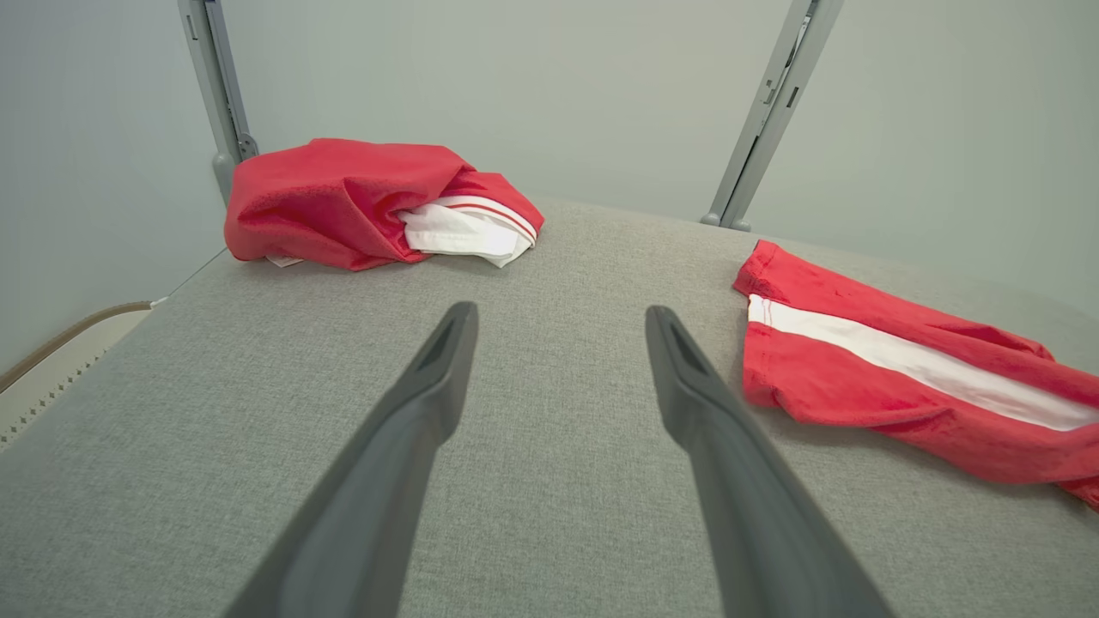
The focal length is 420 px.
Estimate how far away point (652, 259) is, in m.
0.41
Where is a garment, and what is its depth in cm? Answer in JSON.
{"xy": [322, 196], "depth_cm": 28.6}
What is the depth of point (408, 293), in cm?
32.7
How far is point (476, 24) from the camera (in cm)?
69.6
